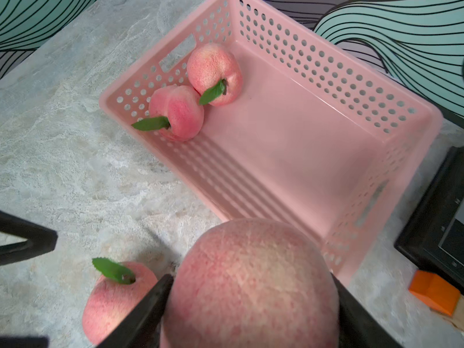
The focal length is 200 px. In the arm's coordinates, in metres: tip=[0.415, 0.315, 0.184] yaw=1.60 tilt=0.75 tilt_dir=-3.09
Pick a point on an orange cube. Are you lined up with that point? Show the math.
Orange cube: pixel (433, 291)
Where the gripper would land if lowered vertically: (242, 283)
Error right in the picture ~ 0.219 m
Error up in the picture ~ -0.035 m
Picture right, in the arm's axes = (cos(yaw), sin(yaw)) = (cos(1.60), sin(1.60)) = (-0.029, 1.000)
Picture up, in the arm's axes = (-sin(yaw), cos(yaw)) = (-1.000, -0.029)
Move = error right * picture right + error up * picture up = 0.219 * (-0.029, 1.000) + (-0.035) * (-1.000, -0.029) = (0.029, 0.220) m
Target = tip + move = (0.415, 0.315) + (0.029, 0.220) = (0.444, 0.535) m
Length of the move = sqrt(0.029**2 + 0.220**2) = 0.222 m
Lined up (within 0.02 m)? 0.222 >= 0.02, so no
